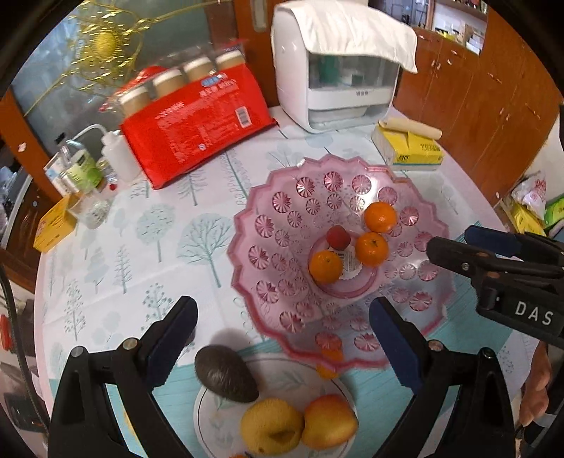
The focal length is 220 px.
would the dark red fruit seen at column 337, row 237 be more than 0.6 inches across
Yep
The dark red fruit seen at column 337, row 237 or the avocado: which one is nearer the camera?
The avocado
